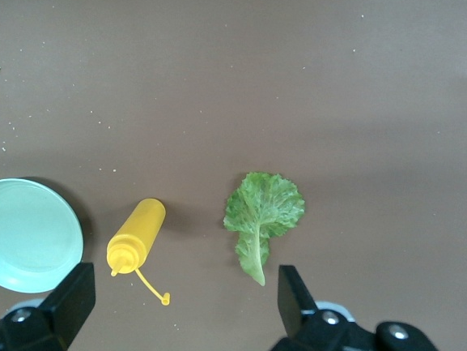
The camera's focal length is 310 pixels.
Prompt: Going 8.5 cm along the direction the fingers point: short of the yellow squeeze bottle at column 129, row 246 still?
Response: Yes

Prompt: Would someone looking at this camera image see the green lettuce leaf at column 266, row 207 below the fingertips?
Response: No.

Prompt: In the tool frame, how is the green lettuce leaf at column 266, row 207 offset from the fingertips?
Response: It's 9.9 cm right, 5.0 cm down and 30.4 cm forward.

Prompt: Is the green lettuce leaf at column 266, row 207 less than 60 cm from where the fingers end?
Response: Yes

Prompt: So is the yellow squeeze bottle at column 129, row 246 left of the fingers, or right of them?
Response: I'm going with left.

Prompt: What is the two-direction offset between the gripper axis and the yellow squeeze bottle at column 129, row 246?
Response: It's 7.8 cm left and 6.1 cm down.

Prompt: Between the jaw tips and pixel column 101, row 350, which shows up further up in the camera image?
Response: The jaw tips are further up in the camera image.

